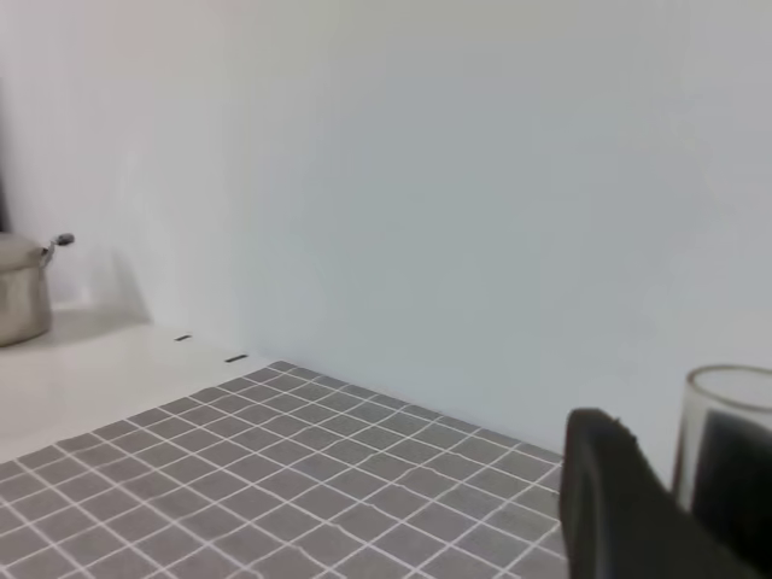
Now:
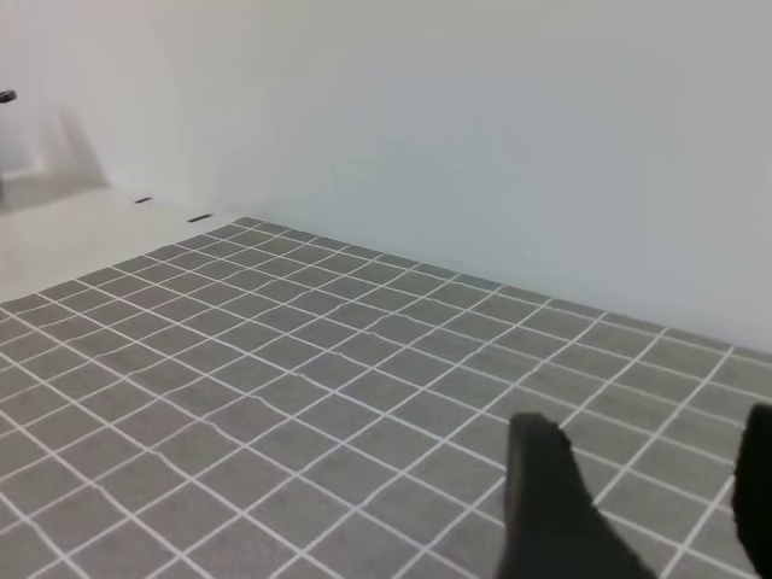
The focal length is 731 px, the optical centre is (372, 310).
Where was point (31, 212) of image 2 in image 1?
[80, 347]
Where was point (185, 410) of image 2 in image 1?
[231, 558]
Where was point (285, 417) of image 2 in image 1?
[323, 569]
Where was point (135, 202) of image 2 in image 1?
[176, 339]
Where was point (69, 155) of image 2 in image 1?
[115, 291]
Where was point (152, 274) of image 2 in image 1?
[196, 416]
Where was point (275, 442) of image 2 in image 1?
out of view
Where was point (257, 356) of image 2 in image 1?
[295, 504]
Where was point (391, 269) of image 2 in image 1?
[415, 420]
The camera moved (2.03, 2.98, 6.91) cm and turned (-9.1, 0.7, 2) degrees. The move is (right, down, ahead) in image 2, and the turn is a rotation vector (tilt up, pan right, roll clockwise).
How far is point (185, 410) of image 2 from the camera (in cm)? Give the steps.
In image 1: (231, 558)
Lens distortion: small
Corrected for the turn = (231, 558) rotated by (9.1, -0.7, -2) degrees = (234, 439)
Disparity in x = 234 - 185 = 49 px
Pixels from centre = 234 - 372 = -138 px
Depth = (focal length * move right - pixels from centre * move ahead) / disparity = (731 * 2.03 - (-138) * 6.91) / 49 = (1483.93 - (-953.58)) / 49 = 2437.51 / 49 = 49.7 cm
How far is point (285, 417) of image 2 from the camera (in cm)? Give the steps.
In image 1: (323, 569)
Lens distortion: small
Corrected for the turn = (323, 569) rotated by (9.1, -0.7, -2) degrees = (323, 446)
Disparity in x = 323 - 285 = 38 px
Pixels from centre = 323 - 372 = -49 px
Depth = (focal length * move right - pixels from centre * move ahead) / disparity = (731 * 2.03 - (-49) * 6.91) / 38 = (1483.93 - (-338.59)) / 38 = 1822.52 / 38 = 48.0 cm
